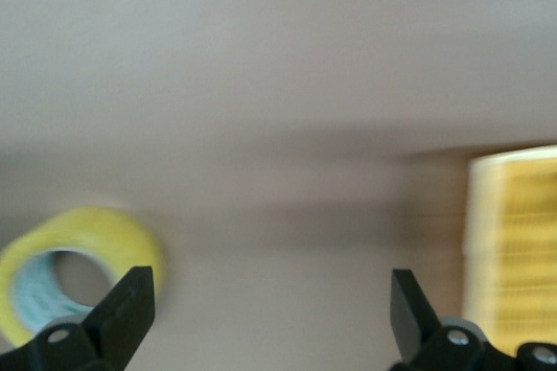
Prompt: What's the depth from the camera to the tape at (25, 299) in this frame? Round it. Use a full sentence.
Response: The tape at (25, 299) lies at roughly 12 in from the camera.

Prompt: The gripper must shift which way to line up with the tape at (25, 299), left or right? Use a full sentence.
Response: Relative to the gripper, the tape at (25, 299) is on the left.

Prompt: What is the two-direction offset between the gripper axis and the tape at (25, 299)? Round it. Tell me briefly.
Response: Shift 8 in left and 4 in down.

